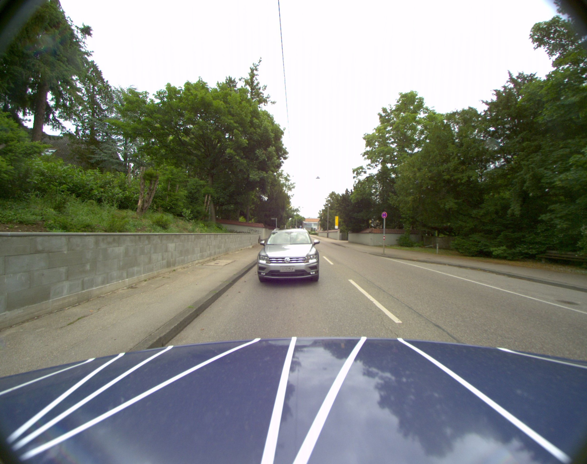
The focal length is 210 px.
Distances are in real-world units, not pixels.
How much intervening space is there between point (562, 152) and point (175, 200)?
17.9 meters

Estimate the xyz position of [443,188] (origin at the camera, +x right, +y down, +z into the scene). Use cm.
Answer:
(1157, -352, 1598)

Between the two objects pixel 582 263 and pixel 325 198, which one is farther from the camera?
pixel 325 198

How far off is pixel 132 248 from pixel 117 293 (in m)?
1.04

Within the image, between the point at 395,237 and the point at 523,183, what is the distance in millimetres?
13848

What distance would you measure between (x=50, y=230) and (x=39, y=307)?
2753 mm

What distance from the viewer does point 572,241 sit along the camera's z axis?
9.99 m

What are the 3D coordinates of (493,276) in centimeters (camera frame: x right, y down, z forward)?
(816, 173, 847)

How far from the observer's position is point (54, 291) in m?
3.35

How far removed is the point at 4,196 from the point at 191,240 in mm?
4410

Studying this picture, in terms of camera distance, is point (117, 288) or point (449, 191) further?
point (449, 191)

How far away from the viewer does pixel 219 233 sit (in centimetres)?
1584

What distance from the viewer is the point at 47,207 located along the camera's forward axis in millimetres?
5732

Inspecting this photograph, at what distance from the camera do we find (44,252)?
10.5 feet

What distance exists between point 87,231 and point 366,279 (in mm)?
7770

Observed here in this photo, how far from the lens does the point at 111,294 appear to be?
4.39 meters

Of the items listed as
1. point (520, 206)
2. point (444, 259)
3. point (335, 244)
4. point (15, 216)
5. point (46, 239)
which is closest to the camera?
point (46, 239)

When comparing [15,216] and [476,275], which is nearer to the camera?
[15,216]

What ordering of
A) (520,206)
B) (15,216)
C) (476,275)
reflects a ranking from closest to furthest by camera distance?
(15,216)
(476,275)
(520,206)

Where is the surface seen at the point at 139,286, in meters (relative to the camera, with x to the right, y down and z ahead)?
(-3.91, 1.32, 5.20)

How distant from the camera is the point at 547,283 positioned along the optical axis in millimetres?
6984

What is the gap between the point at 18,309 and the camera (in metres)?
2.90

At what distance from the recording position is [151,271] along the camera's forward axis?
561 cm
